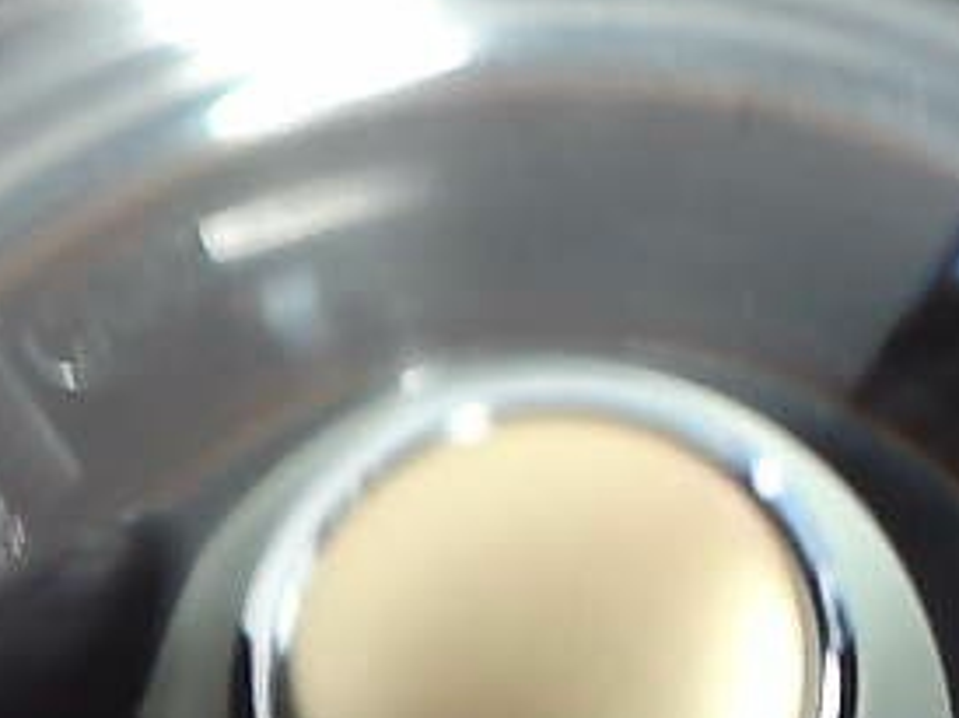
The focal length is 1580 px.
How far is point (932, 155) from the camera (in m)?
0.22
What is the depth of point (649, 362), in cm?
23.7
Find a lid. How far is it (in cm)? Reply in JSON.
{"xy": [404, 250], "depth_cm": 22.3}
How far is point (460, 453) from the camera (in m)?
0.13
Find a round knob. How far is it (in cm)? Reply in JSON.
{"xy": [551, 681], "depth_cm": 11.9}
